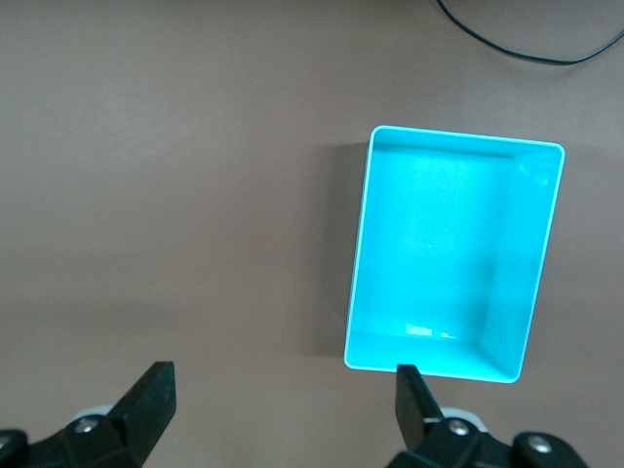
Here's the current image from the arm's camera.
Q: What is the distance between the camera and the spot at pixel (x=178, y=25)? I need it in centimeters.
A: 53.4 centimeters
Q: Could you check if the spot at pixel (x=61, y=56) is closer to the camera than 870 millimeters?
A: yes
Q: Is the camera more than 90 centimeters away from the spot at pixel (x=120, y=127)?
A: no
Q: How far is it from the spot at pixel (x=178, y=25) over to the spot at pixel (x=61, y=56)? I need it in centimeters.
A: 17.8 centimeters
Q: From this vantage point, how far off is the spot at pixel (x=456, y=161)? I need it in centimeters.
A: 55.9 centimeters
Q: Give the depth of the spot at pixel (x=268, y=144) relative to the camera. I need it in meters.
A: 0.559 meters
